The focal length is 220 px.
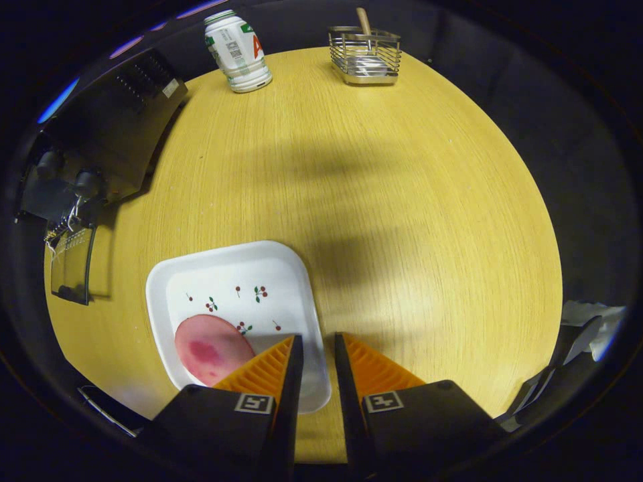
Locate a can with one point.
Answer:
[236,50]

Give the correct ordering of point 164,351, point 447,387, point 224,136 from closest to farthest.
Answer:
1. point 447,387
2. point 164,351
3. point 224,136

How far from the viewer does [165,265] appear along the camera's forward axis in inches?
6.68

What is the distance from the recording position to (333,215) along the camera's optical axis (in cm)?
17.7

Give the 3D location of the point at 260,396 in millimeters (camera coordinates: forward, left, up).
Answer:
(65, 25, -72)

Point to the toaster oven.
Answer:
(101,140)

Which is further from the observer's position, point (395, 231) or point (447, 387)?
point (395, 231)

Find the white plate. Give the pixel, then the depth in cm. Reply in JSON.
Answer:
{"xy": [235, 281], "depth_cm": 17.0}

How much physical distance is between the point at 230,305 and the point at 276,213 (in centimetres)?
9.7

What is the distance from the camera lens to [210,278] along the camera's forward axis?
17.3cm

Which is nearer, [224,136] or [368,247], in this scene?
[368,247]

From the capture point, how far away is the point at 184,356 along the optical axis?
15.2 centimetres

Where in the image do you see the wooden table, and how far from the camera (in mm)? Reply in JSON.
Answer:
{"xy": [395, 201], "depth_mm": 176}

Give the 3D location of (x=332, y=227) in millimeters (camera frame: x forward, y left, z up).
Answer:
(175, -9, 13)

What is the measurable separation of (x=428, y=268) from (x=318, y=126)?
189mm

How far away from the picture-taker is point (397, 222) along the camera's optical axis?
0.172 metres

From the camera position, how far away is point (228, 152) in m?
0.202

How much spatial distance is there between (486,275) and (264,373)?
19.7 centimetres

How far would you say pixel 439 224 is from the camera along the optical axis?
0.555 feet

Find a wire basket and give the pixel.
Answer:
(365, 57)

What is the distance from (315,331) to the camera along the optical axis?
150 mm

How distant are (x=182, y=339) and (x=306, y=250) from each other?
0.156 meters
